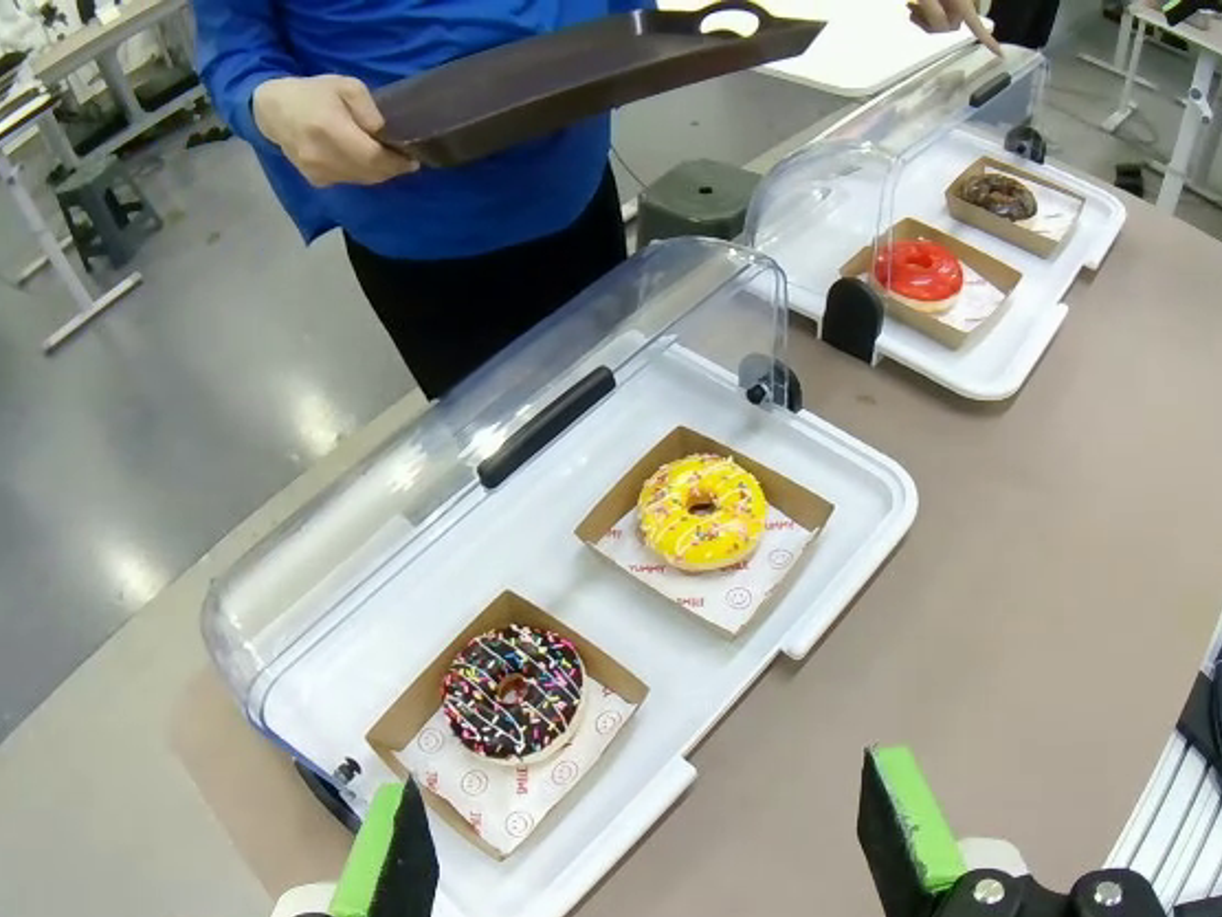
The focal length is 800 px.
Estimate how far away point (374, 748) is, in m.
0.49
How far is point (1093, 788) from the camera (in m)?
0.45
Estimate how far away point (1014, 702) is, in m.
0.49
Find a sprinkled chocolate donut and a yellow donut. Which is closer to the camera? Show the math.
Sprinkled chocolate donut: pixel (515, 680), depth ≈ 50.0 cm
Yellow donut: pixel (700, 506), depth ≈ 57.9 cm
Depths: 50.0 < 57.9
Closer to the camera: sprinkled chocolate donut
